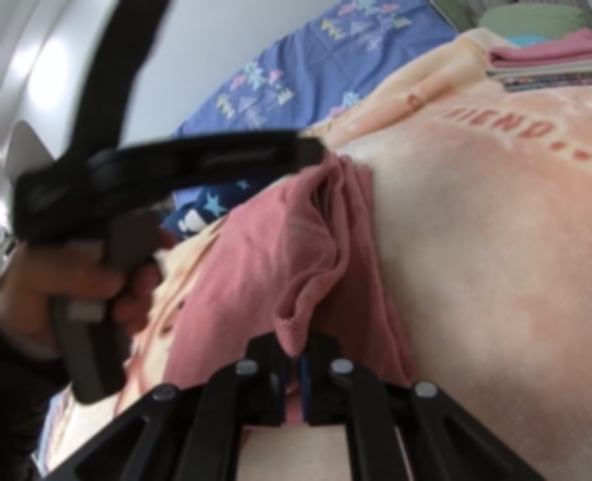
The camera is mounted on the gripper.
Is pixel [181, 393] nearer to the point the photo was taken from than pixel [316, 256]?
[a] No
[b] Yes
b

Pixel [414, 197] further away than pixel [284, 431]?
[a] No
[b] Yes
b

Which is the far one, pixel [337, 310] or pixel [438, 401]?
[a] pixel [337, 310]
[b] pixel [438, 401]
a

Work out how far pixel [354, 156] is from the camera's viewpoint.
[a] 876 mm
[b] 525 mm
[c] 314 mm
c

